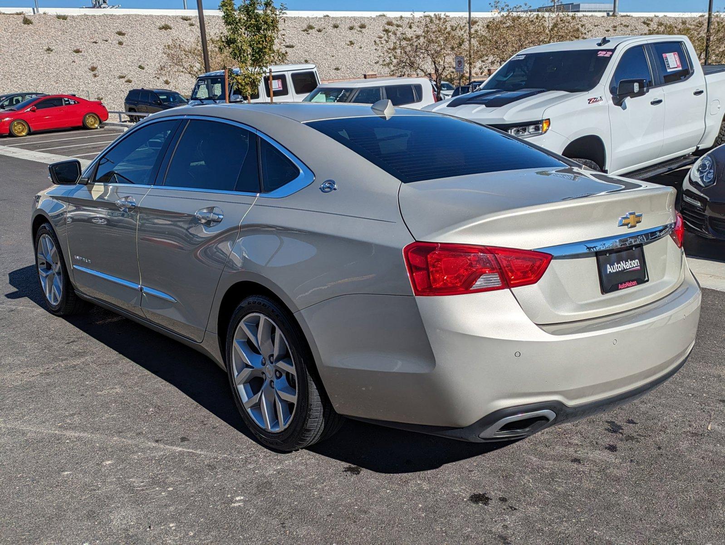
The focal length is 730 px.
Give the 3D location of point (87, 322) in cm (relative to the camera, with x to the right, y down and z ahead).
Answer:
(-212, 39, 562)

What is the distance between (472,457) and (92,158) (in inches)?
724

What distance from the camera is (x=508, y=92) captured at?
896 cm

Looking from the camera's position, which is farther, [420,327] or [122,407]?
[122,407]

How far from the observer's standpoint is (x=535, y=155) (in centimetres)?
384

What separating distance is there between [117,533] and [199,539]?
336 mm

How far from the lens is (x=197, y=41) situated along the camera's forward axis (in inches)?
1951

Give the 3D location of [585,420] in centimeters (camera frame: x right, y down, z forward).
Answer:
(115, 76, 375)

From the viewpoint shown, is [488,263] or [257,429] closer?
[488,263]

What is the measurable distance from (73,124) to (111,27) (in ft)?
152

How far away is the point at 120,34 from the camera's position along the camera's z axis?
70.3 metres

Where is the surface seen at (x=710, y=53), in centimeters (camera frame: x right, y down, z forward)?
(1889, -1187, 3959)

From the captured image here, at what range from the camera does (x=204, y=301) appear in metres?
3.81

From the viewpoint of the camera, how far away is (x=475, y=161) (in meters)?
3.57

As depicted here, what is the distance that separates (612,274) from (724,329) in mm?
2583

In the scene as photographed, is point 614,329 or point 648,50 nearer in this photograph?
point 614,329

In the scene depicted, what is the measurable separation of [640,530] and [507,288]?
1.07 meters

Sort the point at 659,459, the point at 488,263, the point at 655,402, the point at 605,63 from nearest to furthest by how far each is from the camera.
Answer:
the point at 488,263 → the point at 659,459 → the point at 655,402 → the point at 605,63

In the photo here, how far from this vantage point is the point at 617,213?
297 centimetres

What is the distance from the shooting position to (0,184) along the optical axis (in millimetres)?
15039

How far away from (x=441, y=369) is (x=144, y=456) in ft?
5.35

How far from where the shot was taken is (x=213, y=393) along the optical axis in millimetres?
4266

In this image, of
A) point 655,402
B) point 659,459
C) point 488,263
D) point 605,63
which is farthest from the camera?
point 605,63
